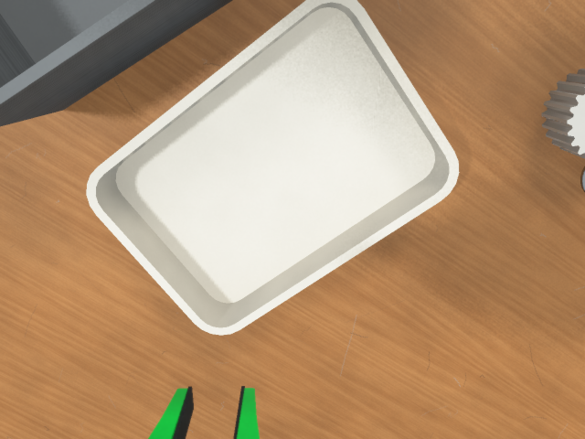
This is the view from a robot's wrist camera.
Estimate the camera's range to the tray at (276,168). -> 22.5 centimetres
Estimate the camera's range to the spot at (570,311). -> 24.9 centimetres
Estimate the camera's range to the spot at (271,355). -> 26.2 centimetres
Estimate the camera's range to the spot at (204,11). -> 19.1 centimetres
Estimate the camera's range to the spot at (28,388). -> 27.4 centimetres
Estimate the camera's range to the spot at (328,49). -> 20.7 centimetres
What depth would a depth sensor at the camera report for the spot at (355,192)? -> 22.8 centimetres
